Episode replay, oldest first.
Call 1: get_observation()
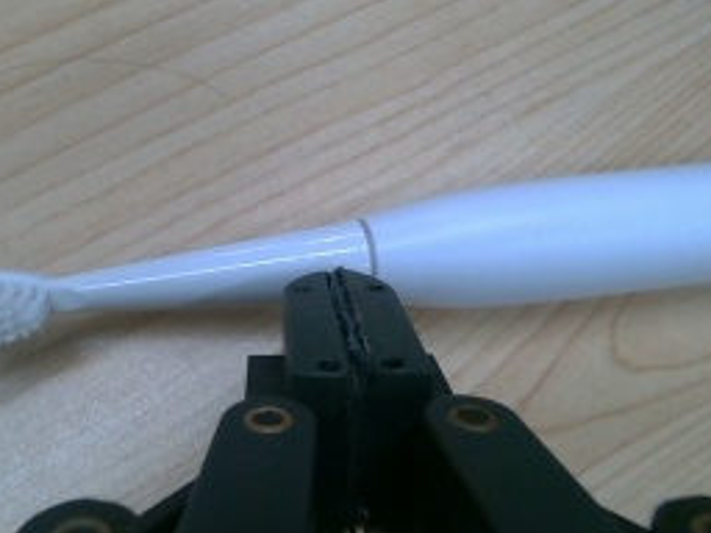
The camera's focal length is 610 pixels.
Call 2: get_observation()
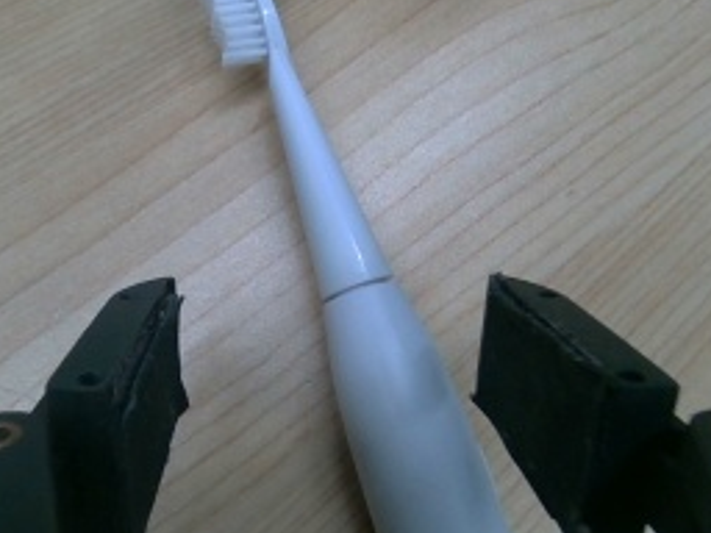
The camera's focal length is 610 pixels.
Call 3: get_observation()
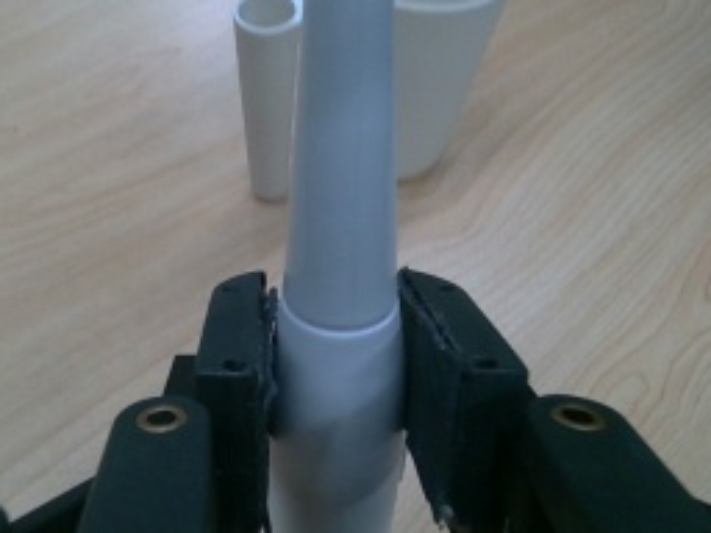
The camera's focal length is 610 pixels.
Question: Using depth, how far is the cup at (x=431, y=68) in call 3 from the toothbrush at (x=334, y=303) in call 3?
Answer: Approx. 172mm

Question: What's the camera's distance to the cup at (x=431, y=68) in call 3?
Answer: Approx. 237mm

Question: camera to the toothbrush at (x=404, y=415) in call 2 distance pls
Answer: Approx. 116mm

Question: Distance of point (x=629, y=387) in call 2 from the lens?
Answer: Approx. 73mm

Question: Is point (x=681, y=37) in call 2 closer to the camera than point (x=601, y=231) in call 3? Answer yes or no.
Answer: Yes

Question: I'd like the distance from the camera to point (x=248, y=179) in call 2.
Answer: Approx. 142mm

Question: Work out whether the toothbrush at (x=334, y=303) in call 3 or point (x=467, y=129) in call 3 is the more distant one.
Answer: Point (x=467, y=129) in call 3

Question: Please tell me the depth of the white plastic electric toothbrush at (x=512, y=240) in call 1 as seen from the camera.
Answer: Approx. 121mm

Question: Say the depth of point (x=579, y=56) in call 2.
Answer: Approx. 165mm

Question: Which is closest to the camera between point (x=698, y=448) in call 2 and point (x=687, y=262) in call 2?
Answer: Point (x=698, y=448) in call 2

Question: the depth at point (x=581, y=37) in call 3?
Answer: Approx. 373mm

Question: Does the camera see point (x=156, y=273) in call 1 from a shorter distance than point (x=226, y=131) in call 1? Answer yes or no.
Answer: Yes

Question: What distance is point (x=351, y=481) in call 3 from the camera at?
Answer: Approx. 98mm

